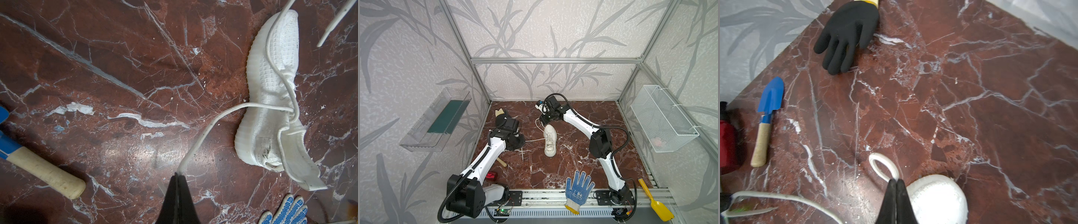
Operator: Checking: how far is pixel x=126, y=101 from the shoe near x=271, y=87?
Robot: Around 22.0 cm.
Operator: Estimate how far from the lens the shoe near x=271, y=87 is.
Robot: Around 19.2 cm.
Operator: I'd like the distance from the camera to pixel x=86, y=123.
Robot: Around 17.6 cm.
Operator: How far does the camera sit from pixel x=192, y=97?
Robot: Around 20.8 cm.
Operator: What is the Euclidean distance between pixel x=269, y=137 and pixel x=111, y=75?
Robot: Around 24.1 cm.
